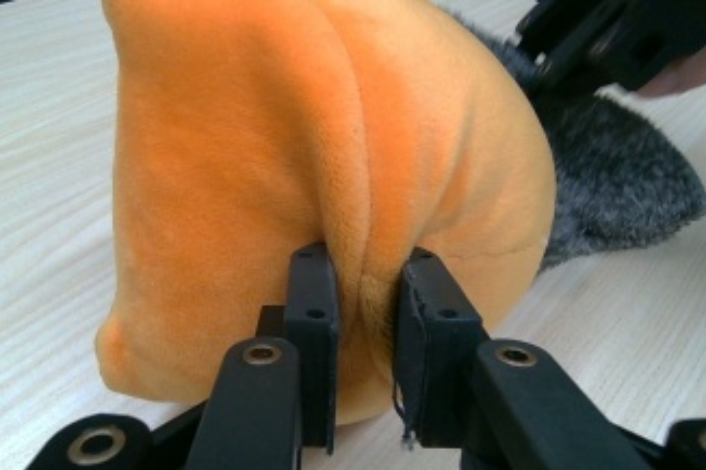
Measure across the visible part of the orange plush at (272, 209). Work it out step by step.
Real size ≈ 11.5 cm
Opposite edges: (114, 207), (553, 215)
Size in pixels = √((553 - 114)² + (215 - 207)²) = 439 px
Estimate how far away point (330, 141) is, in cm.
8.9
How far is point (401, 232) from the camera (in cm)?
9.5
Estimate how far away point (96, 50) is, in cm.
30.3
